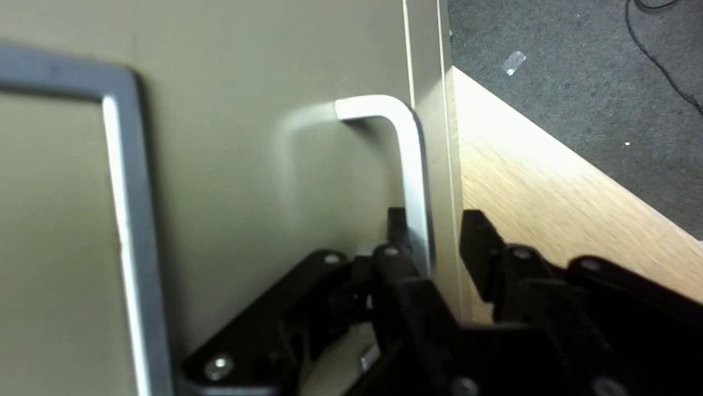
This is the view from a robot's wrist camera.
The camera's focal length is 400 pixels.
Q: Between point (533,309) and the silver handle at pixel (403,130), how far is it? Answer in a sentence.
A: Taking depth into account, the silver handle at pixel (403,130) and point (533,309) are 9.2 cm apart.
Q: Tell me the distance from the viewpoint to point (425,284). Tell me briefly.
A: The camera is separated from point (425,284) by 10.2 cm.
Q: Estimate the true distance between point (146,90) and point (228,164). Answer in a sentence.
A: In the real scene, point (146,90) and point (228,164) are separated by 3.0 cm, point to point.
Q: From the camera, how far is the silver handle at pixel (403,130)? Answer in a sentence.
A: The range from the camera to the silver handle at pixel (403,130) is 16.5 cm.
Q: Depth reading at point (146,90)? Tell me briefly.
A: By my estimate, point (146,90) is 9.9 cm from the camera.
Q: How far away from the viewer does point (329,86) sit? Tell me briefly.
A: Measured from the camera, point (329,86) is 17.3 cm away.
